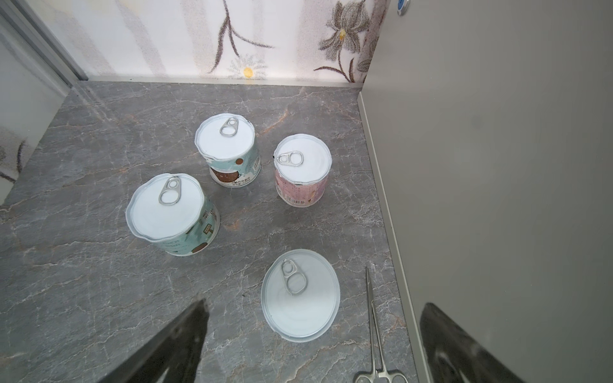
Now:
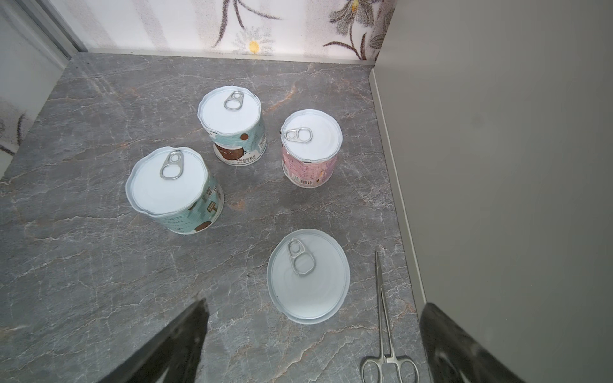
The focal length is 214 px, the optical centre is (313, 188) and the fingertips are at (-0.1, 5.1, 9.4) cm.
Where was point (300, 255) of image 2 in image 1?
[293, 275]
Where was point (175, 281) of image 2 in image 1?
[172, 303]
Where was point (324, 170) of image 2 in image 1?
[315, 191]
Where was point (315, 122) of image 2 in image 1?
[306, 146]
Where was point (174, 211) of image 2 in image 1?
[172, 236]
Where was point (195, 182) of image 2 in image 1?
[193, 207]
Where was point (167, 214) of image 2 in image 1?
[166, 239]
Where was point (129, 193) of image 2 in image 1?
[129, 219]
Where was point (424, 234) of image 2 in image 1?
[410, 250]
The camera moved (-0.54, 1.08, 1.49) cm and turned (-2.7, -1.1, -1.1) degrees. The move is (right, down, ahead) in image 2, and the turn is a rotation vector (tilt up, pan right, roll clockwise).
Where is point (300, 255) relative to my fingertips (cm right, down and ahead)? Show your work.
Match in image 1: (293, 275)
Lens distortion: small
With the camera's turn undone = (293, 275) rotated by (2.7, 1.1, 1.1) degrees = (296, 263)
Parallax in y = 263 - 255 = 8 px, too small to triangulate
Depth by eye ≈ 19.9 cm
Right of the camera ≈ -1.1 cm
Down from the camera ≈ 5.8 cm
From the fingertips = (right, down, depth) - fingertips = (-1.1, 5.8, 19.9) - (-0.1, 5.1, 9.4) = (-1.0, 0.7, 10.5) cm
Would the fingertips close on that exact spot? no
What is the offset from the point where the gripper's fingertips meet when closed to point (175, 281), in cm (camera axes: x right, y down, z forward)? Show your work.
Match in image 1: (172, 303)
Lens distortion: small
With the camera's turn undone = (172, 303) rotated by (2.7, 1.1, 1.1) degrees = (179, 286)
Parallax in y = 286 - 281 = 5 px, too small to triangulate
Depth by eye ≈ 23.2 cm
Right of the camera ≈ -15.0 cm
Down from the camera ≈ 9.5 cm
From the fingertips = (right, down, depth) - fingertips = (-15.0, 9.5, 23.2) - (-0.1, 5.1, 9.4) = (-14.9, 4.4, 13.8) cm
Would the fingertips close on that exact spot? no
